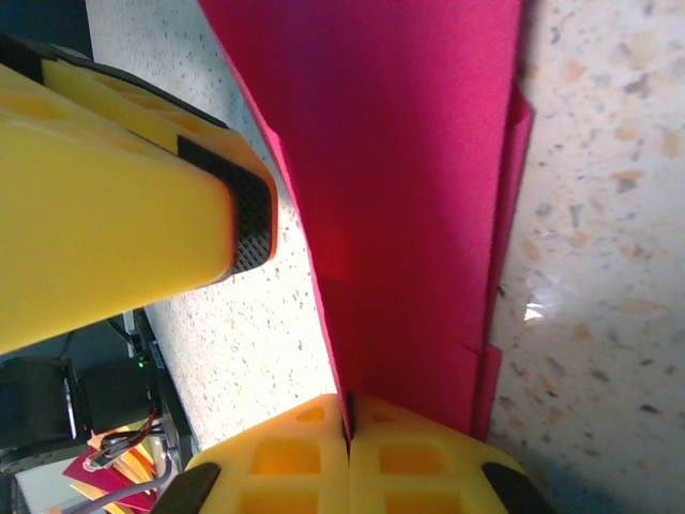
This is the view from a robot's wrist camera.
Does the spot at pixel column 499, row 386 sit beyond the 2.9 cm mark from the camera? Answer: Yes.
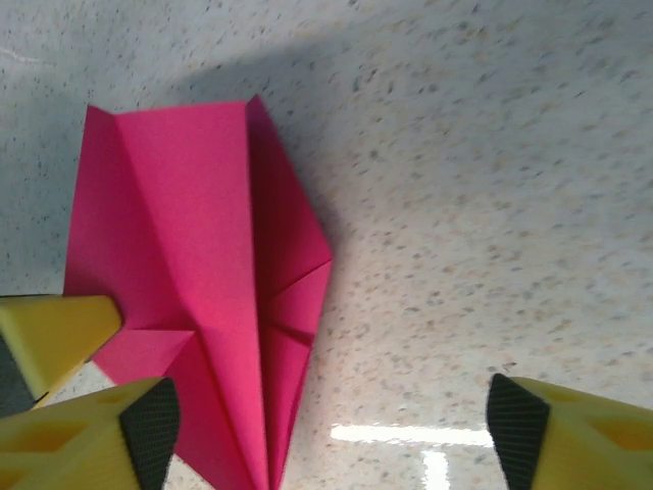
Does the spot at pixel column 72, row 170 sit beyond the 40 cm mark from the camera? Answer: No.
